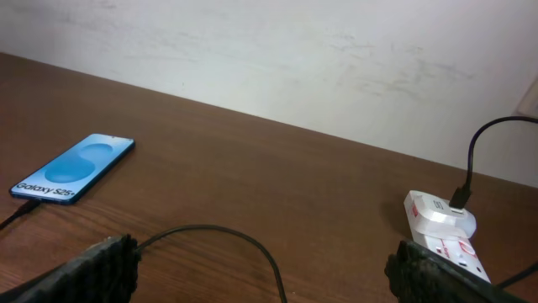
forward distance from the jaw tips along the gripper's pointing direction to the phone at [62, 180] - 21.9 centimetres
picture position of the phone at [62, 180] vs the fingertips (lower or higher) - Higher
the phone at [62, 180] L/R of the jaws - Left
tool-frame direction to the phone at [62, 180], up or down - Down
